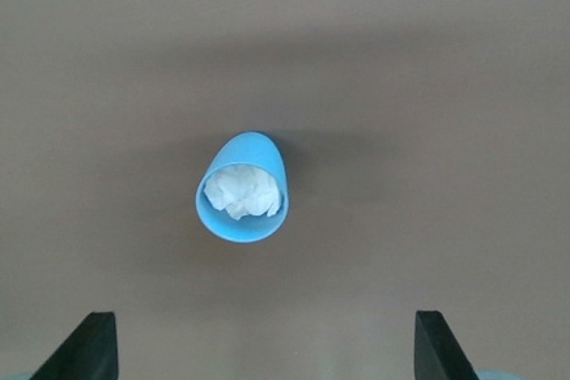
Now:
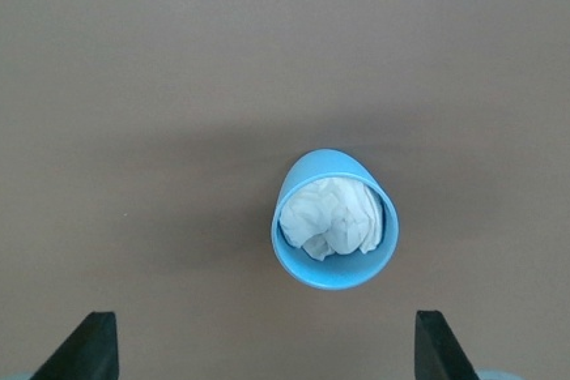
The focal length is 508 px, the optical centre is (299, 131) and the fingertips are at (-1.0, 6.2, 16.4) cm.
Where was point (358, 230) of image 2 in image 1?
[266, 199]
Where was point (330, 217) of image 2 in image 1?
[245, 188]
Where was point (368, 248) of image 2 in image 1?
[272, 213]
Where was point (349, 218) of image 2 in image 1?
[259, 190]
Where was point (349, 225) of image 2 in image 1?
[260, 195]
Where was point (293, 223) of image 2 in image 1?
[217, 192]
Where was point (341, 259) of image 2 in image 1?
[254, 218]
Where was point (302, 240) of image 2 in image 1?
[225, 204]
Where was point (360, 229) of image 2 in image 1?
[267, 198]
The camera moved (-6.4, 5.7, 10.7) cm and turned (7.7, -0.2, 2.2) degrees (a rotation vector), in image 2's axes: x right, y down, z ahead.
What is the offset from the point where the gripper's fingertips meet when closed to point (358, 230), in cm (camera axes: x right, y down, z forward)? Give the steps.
Match in image 1: (266, 199)
Lens distortion: small
With the camera's turn undone = (266, 199) rotated by (-7.7, 0.2, -2.2) degrees = (271, 271)
Disparity in x = 271 - 358 = -87 px
Pixels from centre = 271 - 299 = -28 px
Depth = (focal length · move right - pixels from centre · move ahead) / disparity = (508 · (-6.4) - (-28) · 10.7) / (-87) = (-3251.2 - (-299.6)) / (-87) = -2951.6 / (-87) = 33.9 cm
Right of the camera = (x - centre x) · depth / focal length = (358 - 299) · 33.9 / 508 = 3.9 cm
Down from the camera = (y - centre y) · depth / focal length = (230 - 131) · 33.9 / 508 = 6.6 cm
Offset = (right, down, depth) - fingertips = (3.9, 6.6, 33.9) - (-1.0, 6.2, 16.4) = (4.9, 0.4, 17.5) cm
Between the fingers? no
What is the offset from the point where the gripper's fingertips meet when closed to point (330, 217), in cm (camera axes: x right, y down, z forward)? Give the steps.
Match in image 1: (245, 188)
Lens distortion: small
With the camera's turn undone = (245, 188) rotated by (-7.7, 0.2, -2.2) degrees = (249, 261)
Disparity in x = 249 - 330 = -81 px
Pixels from centre = 249 - 299 = -50 px
Depth = (focal length · move right - pixels from centre · move ahead) / disparity = (508 · (-6.4) - (-50) · 10.7) / (-81) = (-3251.2 - (-535)) / (-81) = -2716.2 / (-81) = 33.5 cm
Right of the camera = (x - centre x) · depth / focal length = (330 - 299) · 33.5 / 508 = 2.0 cm
Down from the camera = (y - centre y) · depth / focal length = (217 - 131) · 33.5 / 508 = 5.7 cm
Offset = (right, down, depth) - fingertips = (2.0, 5.7, 33.5) - (-1.0, 6.2, 16.4) = (3.0, -0.5, 17.1) cm
Between the fingers? no
